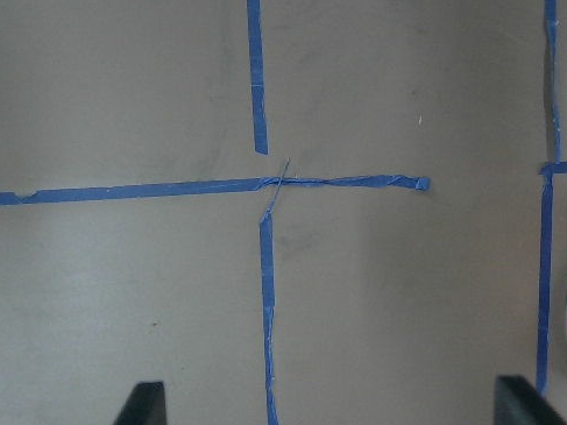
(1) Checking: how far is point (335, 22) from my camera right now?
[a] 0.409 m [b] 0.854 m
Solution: a
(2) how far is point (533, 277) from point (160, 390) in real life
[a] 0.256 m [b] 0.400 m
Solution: b
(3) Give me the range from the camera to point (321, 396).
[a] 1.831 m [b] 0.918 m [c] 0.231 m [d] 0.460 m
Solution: d
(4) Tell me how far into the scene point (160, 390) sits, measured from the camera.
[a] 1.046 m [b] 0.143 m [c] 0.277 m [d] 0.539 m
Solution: b
